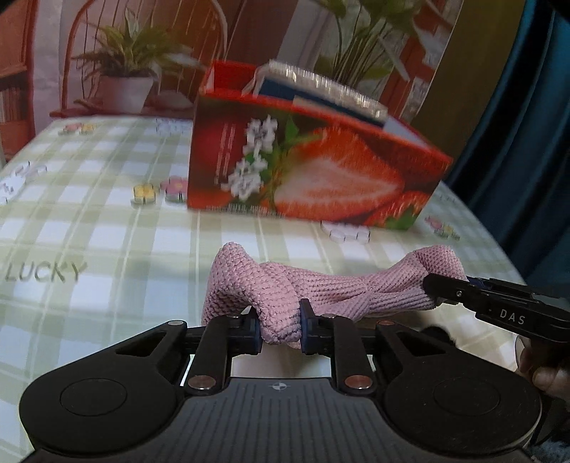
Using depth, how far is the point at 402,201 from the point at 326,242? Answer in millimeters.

115 millimeters

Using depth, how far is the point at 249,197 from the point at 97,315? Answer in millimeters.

181 millimeters

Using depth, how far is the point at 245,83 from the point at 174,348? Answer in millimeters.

402 millimeters

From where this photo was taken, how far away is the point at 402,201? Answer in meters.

0.308 meters

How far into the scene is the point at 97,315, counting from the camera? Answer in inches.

6.2 inches

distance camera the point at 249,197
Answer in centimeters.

26.8 centimeters

